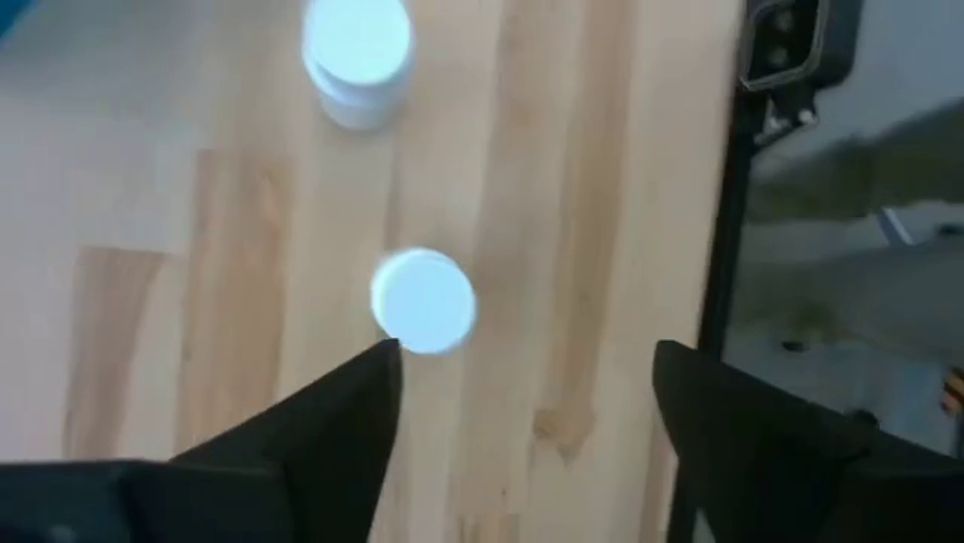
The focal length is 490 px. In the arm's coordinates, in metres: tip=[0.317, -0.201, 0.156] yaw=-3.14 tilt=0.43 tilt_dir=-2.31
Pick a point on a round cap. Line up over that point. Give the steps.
Round cap: pixel (424, 296)
Where the gripper would land: (444, 318)
Offset right in the image ≈ -0.008 m
Offset up in the image ≈ 0.009 m
Image right, in the arm's axes = (cos(yaw), sin(yaw)) = (cos(-3.14), sin(-3.14)) = (-1.000, -0.002)
Image up, in the arm's axes = (-sin(yaw), cos(yaw)) = (0.002, -1.000)
Move = offset right × image right + offset up × image up = -0.008 × (-1.000, -0.002) + 0.009 × (0.002, -1.000) = (0.008, -0.009) m
New position = tip + move = (0.317, -0.201) + (0.008, -0.009) = (0.325, -0.210) m
Distance to move = √(0.008² + (-0.009)²) = 0.012 m
Lined up before the move (within 0.02 m)? 0.012 < 0.02, so yes
